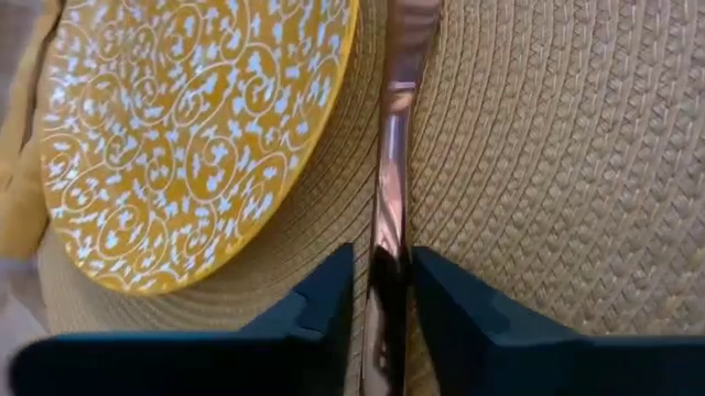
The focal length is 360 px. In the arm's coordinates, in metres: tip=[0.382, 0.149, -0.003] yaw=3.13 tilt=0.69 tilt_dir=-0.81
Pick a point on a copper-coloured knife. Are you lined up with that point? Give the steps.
Copper-coloured knife: at (393, 187)
Going straight down, the gripper lands at: (386, 259)
Gap right in the picture: about 0.005 m
Gap up in the picture: about 0.021 m
Picture right, in the arm's axes = (cos(yaw), sin(yaw)) = (cos(3.13), sin(3.13)) = (-1.000, 0.012)
Picture up, in the arm's axes = (-sin(yaw), cos(yaw)) = (-0.012, -1.000)
Move = gap right * picture right + gap up * picture up = 0.005 * (-1.000, 0.012) + 0.021 * (-0.012, -1.000) = (-0.005, -0.021) m
New position = tip + move = (0.382, 0.149) + (-0.005, -0.021) = (0.377, 0.128) m
Distance to move = sqrt((-0.005)^2 + (-0.021)^2) = 0.022 m
Lined up (within 0.02 m)? 0.022 >= 0.02, so no
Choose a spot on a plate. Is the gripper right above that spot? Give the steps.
Plate: at (188, 122)
Going straight down, the gripper lands at: (386, 259)
Gap right in the picture: about -0.098 m
Gap up in the picture: about 0.060 m
Picture right, in the arm's axes = (cos(yaw), sin(yaw)) = (cos(3.13), sin(3.13)) = (-1.000, 0.012)
Picture up, in the arm's axes = (-sin(yaw), cos(yaw)) = (-0.012, -1.000)
Move = gap right * picture right + gap up * picture up = -0.098 * (-1.000, 0.012) + 0.060 * (-0.012, -1.000) = (0.097, -0.061) m
New position = tip + move = (0.382, 0.149) + (0.097, -0.061) = (0.479, 0.088) m
Distance to move = sqrt(0.097^2 + (-0.061)^2) = 0.115 m
Lined up (within 0.02 m)? 0.115 >= 0.02, so no
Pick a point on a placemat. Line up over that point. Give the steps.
Placemat: at (529, 165)
Going straight down, the gripper lands at: (386, 259)
Gap right in the picture: about 0.040 m
Gap up in the picture: about 0.026 m
Picture right, in the arm's axes = (cos(yaw), sin(yaw)) = (cos(3.13), sin(3.13)) = (-1.000, 0.012)
Picture up, in the arm's axes = (-sin(yaw), cos(yaw)) = (-0.012, -1.000)
Move = gap right * picture right + gap up * picture up = 0.040 * (-1.000, 0.012) + 0.026 * (-0.012, -1.000) = (-0.040, -0.026) m
New position = tip + move = (0.382, 0.149) + (-0.040, -0.026) = (0.342, 0.123) m
Distance to move = sqrt((-0.040)^2 + (-0.026)^2) = 0.048 m
Lined up already (within 0.02 m)? 0.048 >= 0.02, so no
